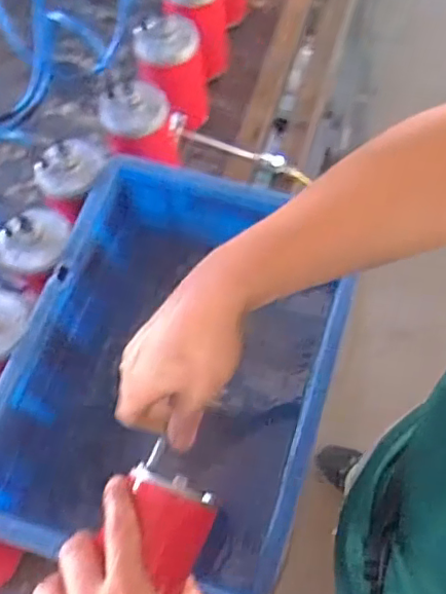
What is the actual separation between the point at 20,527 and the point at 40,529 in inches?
0.68

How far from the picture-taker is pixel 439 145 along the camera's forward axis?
0.39m

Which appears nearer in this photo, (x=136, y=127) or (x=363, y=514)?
(x=363, y=514)

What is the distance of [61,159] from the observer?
655 mm

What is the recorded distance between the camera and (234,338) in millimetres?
417

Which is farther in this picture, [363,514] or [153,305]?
[153,305]

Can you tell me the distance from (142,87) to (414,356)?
3.497 ft

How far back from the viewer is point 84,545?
1.406ft

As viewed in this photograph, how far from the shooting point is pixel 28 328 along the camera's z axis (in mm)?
597

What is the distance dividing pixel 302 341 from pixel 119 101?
33.8 cm

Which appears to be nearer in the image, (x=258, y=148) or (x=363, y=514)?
(x=363, y=514)

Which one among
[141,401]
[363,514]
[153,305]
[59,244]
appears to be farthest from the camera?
[153,305]

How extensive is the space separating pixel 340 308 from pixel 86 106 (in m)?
0.55

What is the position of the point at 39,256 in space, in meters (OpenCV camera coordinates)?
(-0.186, -0.039, 0.622)

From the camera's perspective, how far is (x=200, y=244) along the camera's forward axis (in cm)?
71.5

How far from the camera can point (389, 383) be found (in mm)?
1491

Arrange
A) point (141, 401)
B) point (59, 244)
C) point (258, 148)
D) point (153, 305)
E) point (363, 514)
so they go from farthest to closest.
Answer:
point (258, 148)
point (153, 305)
point (59, 244)
point (363, 514)
point (141, 401)

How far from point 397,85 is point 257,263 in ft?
5.26

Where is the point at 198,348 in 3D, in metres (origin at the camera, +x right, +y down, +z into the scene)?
(-0.016, 0.037, 0.410)

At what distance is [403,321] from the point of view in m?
1.49

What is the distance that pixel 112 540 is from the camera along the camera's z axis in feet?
1.33

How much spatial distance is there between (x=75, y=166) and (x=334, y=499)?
1.01m

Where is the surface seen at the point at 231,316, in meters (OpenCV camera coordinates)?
(0.007, 0.015, 0.410)
